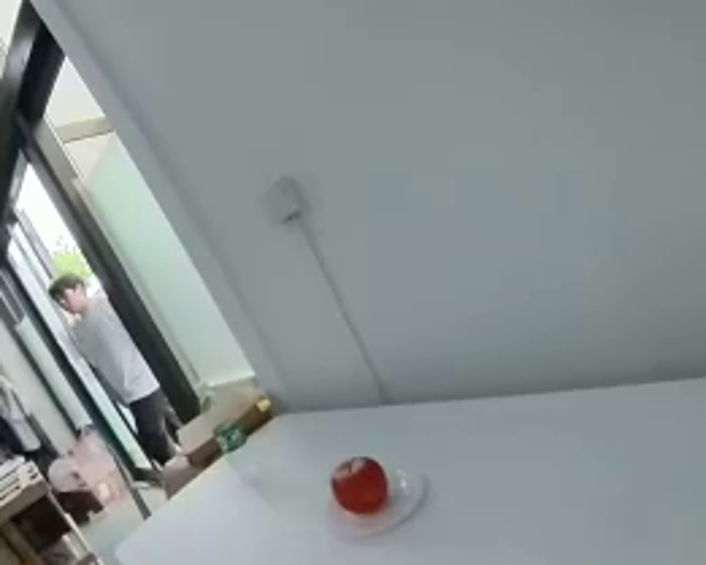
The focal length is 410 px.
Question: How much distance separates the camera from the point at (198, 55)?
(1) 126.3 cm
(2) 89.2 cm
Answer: (2)

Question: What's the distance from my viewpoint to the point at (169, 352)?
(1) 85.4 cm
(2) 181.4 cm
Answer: (2)

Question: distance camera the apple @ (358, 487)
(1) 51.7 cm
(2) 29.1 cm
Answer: (1)

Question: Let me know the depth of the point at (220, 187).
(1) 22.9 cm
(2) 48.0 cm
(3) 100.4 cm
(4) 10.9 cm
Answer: (3)

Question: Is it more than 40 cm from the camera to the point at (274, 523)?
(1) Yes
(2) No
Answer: (1)

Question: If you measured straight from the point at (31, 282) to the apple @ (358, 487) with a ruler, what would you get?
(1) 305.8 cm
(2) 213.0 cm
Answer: (1)

